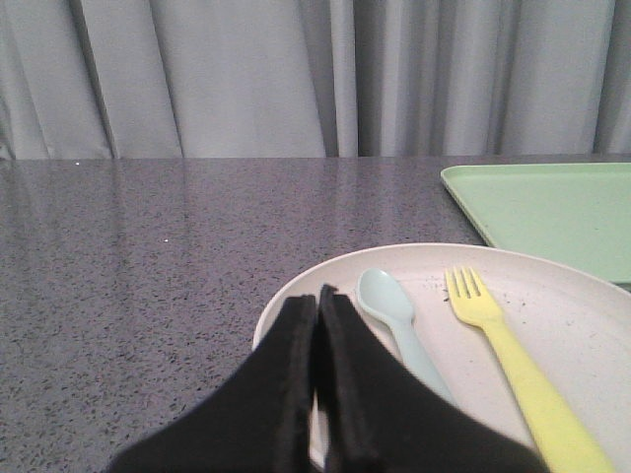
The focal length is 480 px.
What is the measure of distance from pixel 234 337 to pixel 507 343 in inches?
5.75

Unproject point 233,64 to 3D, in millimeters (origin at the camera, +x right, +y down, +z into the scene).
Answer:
(-105, -189, 610)

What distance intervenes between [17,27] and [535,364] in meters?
0.653

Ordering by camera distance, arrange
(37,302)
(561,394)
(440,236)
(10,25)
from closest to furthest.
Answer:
(561,394)
(37,302)
(440,236)
(10,25)

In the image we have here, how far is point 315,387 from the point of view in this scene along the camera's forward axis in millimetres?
102

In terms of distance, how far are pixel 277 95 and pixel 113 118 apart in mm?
216

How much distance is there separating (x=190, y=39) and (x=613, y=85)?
53.5 cm

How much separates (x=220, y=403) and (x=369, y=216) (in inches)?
15.02

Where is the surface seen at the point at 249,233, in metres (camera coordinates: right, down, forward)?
(-0.057, 0.016, 0.415)

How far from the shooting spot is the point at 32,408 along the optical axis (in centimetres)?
22.6

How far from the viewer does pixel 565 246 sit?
14.76 inches

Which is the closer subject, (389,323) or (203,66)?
(389,323)

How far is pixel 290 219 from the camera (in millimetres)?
442

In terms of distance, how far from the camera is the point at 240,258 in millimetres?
368

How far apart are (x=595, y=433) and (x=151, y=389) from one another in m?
0.199

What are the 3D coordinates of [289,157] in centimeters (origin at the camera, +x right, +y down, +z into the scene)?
(-3.7, -7.8, 65.8)

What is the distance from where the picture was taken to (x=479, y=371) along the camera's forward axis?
9.48 inches

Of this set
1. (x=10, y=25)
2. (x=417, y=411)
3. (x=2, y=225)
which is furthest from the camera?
(x=10, y=25)

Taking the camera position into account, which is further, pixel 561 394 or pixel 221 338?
pixel 221 338

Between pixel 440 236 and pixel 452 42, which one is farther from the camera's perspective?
pixel 452 42

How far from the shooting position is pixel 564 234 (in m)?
0.395

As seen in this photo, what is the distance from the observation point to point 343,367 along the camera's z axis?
83 mm

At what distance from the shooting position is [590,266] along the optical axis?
1.133 feet
